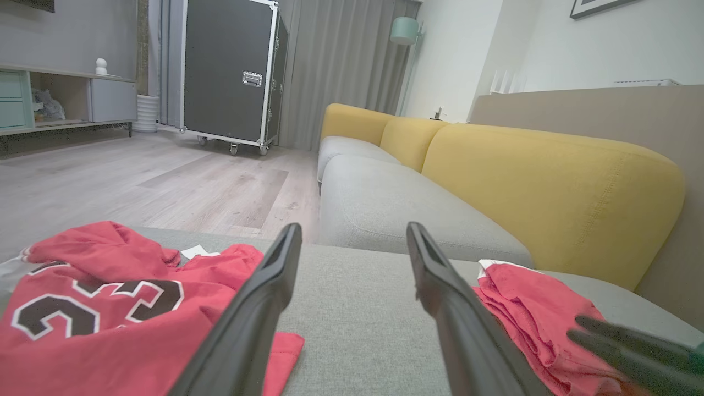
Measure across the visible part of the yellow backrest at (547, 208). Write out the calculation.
True size ≈ 41.2 cm
Edge pixels: (535, 263), (564, 134)
Size in pixels = √((564 − 535)² + (263 − 134)²) = 132 px
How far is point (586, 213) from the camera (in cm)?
67.2
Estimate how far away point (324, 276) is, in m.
0.348
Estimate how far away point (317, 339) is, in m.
0.249
